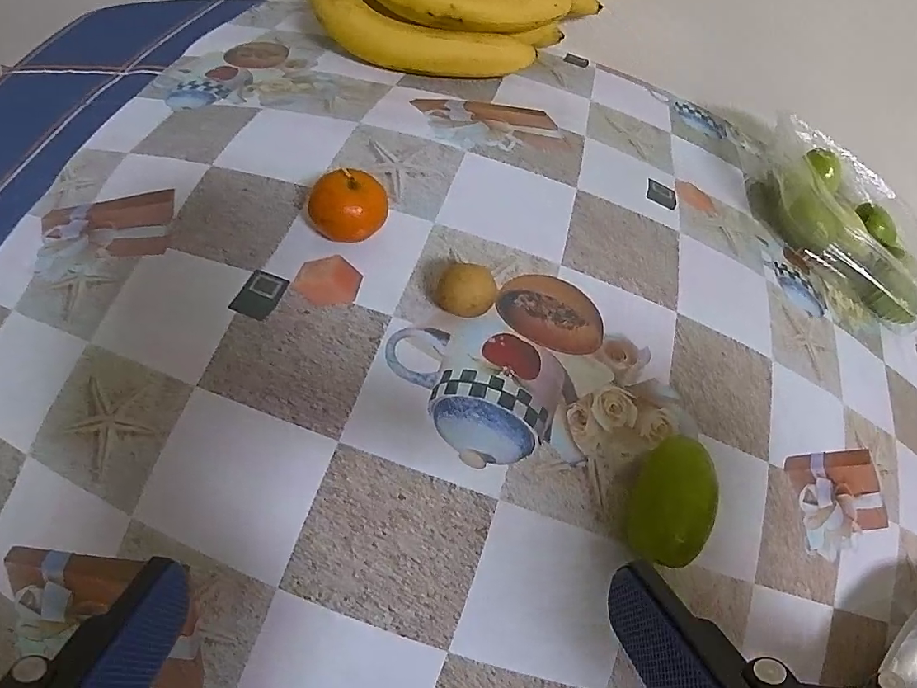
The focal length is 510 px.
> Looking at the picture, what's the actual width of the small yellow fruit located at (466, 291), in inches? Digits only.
1.0
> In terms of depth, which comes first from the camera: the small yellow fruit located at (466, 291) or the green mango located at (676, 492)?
green mango
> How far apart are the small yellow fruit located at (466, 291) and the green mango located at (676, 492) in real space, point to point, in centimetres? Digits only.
11.8
